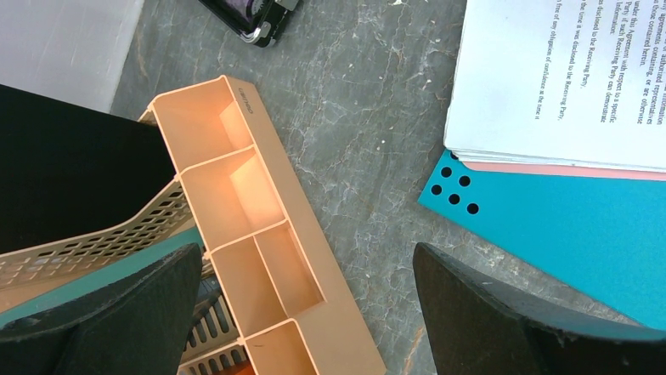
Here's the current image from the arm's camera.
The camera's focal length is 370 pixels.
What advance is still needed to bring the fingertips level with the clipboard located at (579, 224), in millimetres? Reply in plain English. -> 57 mm in the pointing direction.
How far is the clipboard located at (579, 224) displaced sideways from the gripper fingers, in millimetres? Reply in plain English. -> It comes to 174 mm to the right.
